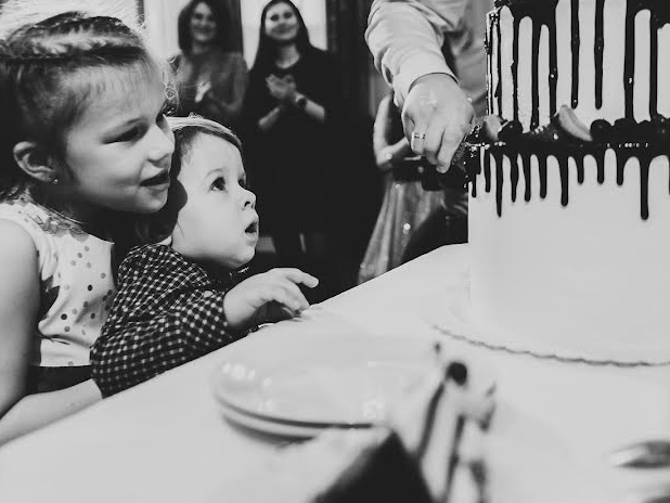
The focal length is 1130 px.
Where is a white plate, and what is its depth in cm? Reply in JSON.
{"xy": [323, 377], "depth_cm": 75.6}
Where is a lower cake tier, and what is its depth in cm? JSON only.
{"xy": [625, 246], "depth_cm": 95.5}
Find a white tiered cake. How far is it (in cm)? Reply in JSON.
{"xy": [629, 178], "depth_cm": 95.4}
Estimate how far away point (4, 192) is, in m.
1.11
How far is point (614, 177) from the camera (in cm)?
95.8
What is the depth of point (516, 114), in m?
1.03
